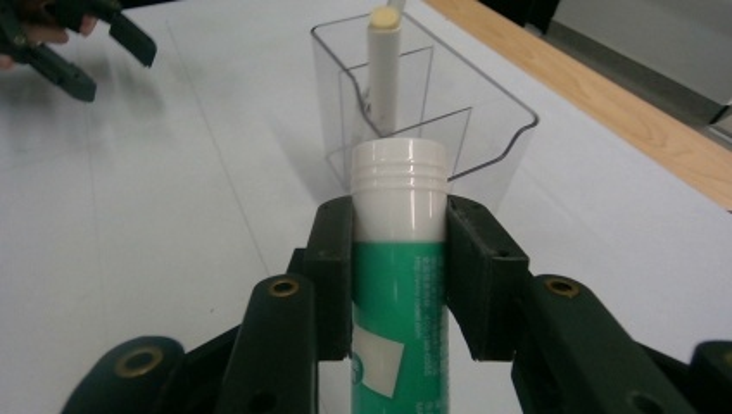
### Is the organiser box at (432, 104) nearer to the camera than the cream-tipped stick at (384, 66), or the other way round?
cream-tipped stick

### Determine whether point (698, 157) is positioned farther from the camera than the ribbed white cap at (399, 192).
yes

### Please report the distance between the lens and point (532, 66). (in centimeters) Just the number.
41.8

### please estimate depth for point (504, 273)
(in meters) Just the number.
0.072

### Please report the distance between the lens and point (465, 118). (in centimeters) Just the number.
20.6

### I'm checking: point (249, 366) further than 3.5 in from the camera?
no

